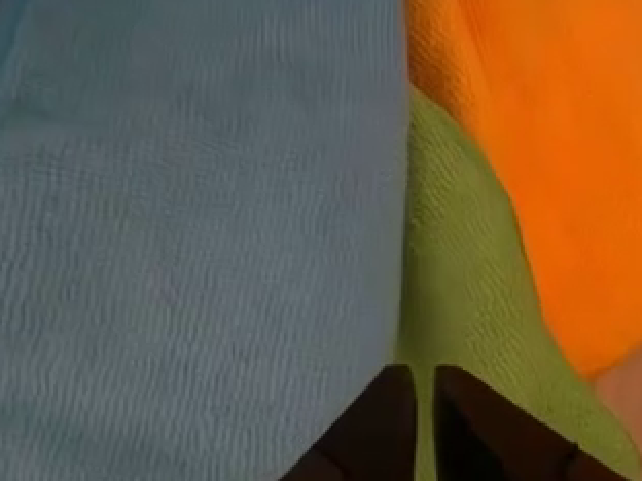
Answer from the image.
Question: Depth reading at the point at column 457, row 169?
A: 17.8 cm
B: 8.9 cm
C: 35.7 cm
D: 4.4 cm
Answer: A

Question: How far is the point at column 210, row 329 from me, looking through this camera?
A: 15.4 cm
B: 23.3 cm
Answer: A

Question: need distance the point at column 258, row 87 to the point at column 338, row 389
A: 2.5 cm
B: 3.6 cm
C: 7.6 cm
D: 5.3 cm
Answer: C

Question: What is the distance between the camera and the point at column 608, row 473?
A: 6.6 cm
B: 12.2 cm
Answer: A

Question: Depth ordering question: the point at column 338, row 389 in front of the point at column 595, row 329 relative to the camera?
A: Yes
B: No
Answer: A

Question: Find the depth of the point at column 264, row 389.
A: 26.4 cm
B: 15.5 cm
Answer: B

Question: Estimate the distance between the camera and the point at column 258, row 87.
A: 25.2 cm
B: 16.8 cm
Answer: B

